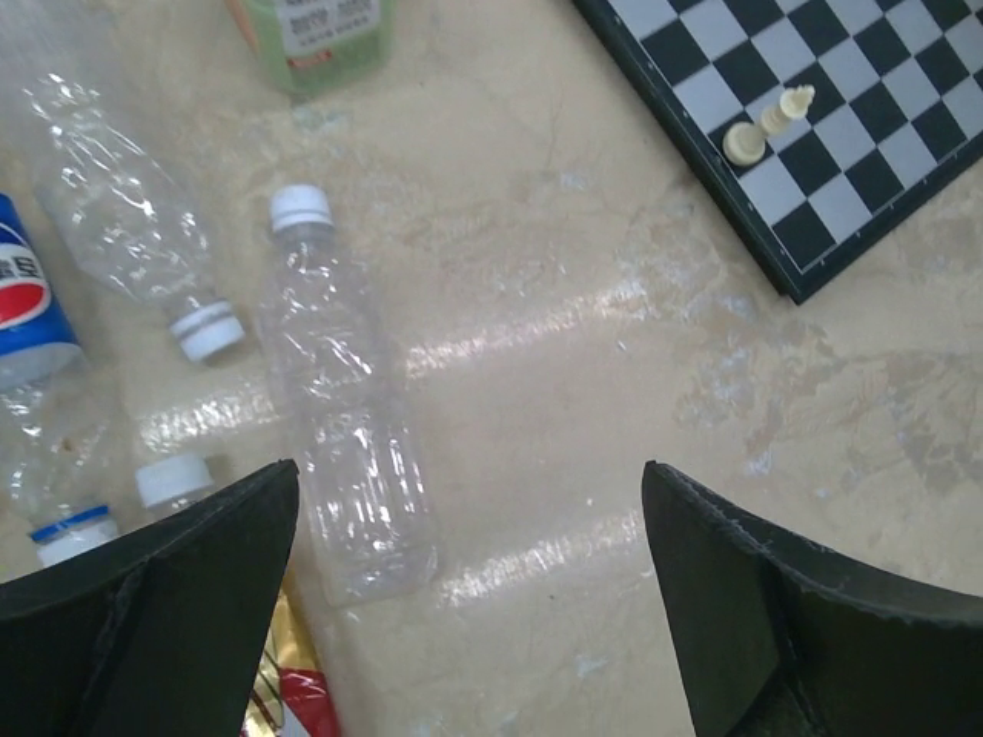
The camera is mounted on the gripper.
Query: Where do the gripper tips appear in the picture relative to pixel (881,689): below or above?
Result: Above
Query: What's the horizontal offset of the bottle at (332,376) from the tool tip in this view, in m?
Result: left: 0.084
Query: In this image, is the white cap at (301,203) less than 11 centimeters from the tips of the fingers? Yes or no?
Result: No
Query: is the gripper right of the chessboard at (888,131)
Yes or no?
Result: No
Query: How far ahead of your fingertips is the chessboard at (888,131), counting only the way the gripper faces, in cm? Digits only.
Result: 30.9
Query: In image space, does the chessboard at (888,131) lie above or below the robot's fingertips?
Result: Above
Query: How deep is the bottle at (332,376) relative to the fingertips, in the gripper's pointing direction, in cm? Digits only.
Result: 13.8
